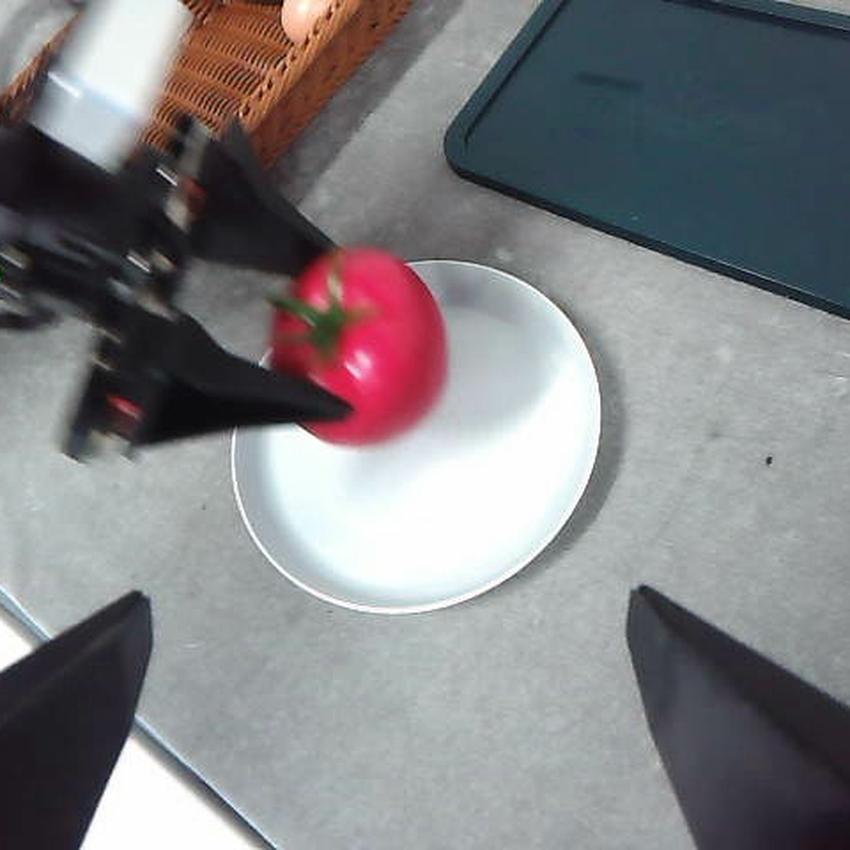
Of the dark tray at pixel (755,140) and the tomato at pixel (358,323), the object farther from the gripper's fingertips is the dark tray.
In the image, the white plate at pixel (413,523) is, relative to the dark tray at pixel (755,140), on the left.
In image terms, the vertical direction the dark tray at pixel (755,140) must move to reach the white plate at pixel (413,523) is down.
